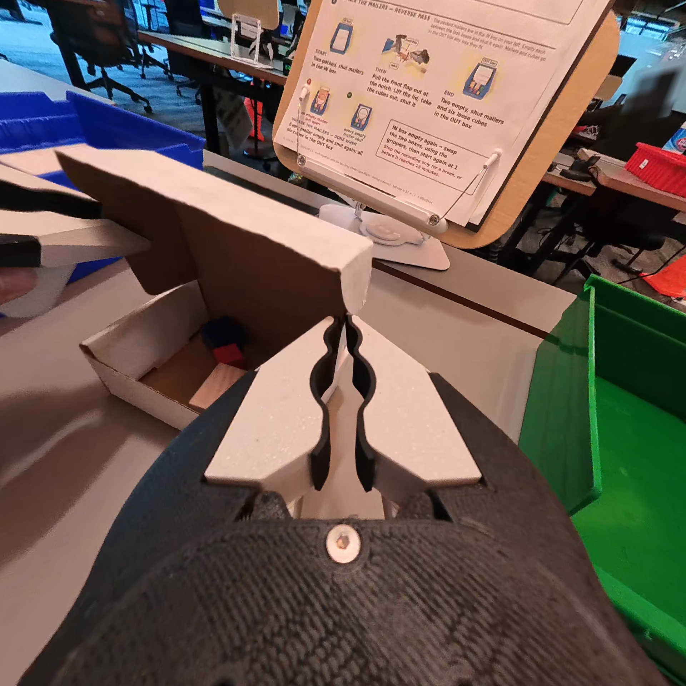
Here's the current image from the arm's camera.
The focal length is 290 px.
From where the picture was taken, the spot at [677, 412] is about 0.33m away.
Between the spot at [575, 79] and the spot at [446, 631], the object deeper in the scene is the spot at [575, 79].
The z-distance from the camera to the spot at [542, 345] is 0.36m.
The camera is separated from the spot at [102, 11] by 2.36m.
